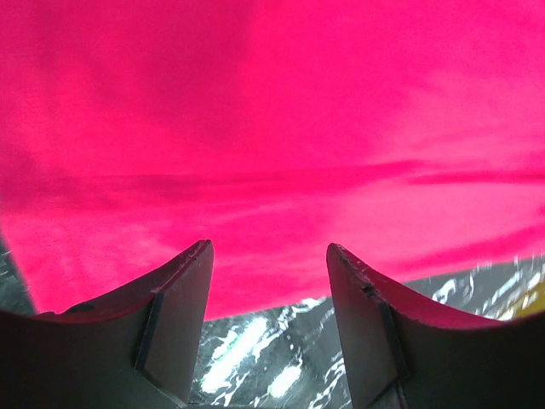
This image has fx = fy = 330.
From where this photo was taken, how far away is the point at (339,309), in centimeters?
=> Estimated at 12.5 centimetres.
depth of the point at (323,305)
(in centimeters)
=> Roughly 26.5 centimetres.
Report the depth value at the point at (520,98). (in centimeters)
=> 21.4 centimetres or so.
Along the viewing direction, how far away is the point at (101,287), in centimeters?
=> Looks like 18.0 centimetres.
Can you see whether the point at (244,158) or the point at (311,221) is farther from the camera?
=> The point at (311,221) lies farther out.
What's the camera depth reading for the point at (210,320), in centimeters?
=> I'd estimate 22.6 centimetres.
